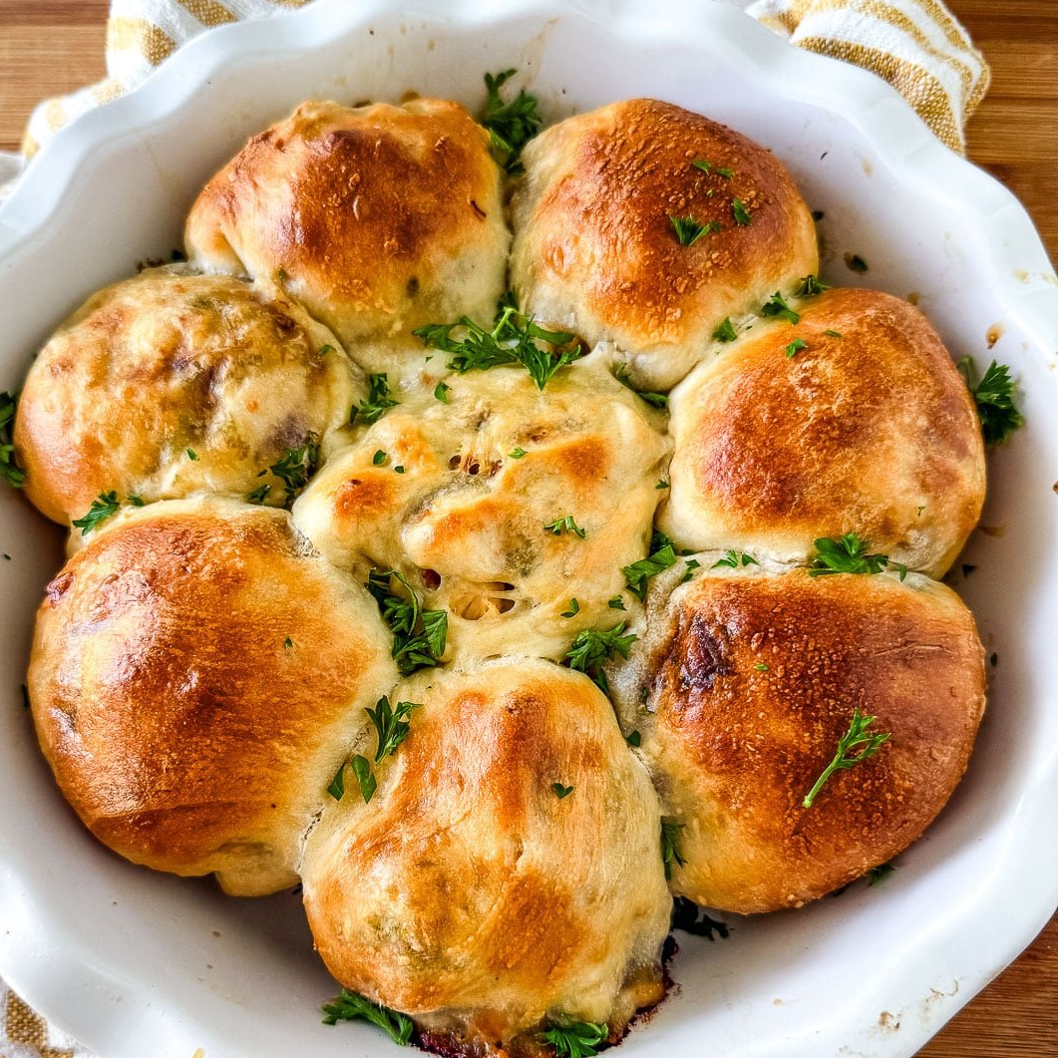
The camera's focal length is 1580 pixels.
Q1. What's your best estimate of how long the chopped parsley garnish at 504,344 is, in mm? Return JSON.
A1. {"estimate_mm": 38}

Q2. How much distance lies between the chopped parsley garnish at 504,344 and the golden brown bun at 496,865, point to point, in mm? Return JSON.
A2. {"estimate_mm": 115}

